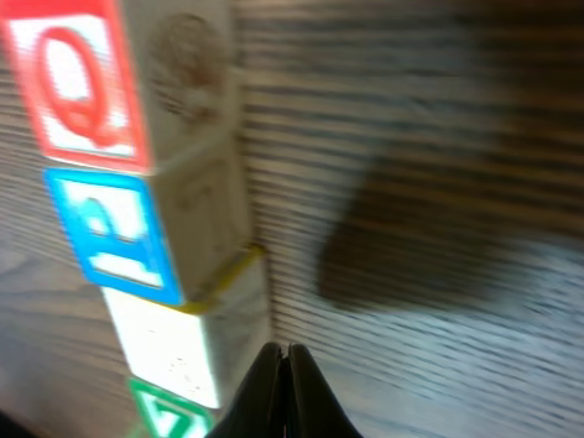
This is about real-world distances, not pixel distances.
(1) How far is point (183,300) to point (486,381)?
Solution: The distance is about 0.072m.
(2) How far into the scene is point (449,215), counting from the camera?
Solution: That's 0.080m.
(3) Depth reading at point (271,197)?
Solution: The depth is 0.098m.
(4) Point (271,197) from point (566,279), distance?
Solution: I get 0.063m.
(5) Say the depth of point (486,381).
Solution: The camera is 0.094m from point (486,381).
(6) Give me the range from the camera to point (139,111).
Solution: About 0.064m.
